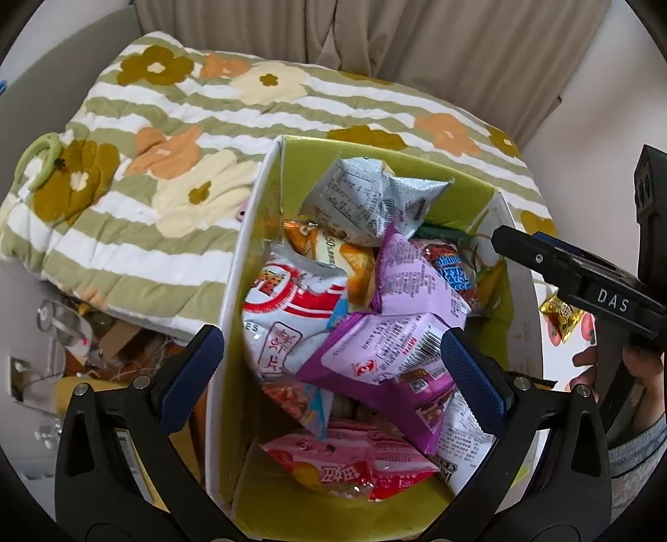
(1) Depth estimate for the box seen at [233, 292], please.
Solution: Around 14cm
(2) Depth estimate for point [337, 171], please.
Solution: Around 17cm
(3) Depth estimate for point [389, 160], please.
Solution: Around 22cm
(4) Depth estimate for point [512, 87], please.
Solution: Around 78cm
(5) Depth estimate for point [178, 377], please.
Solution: Around 7cm
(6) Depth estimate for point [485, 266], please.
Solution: Around 25cm
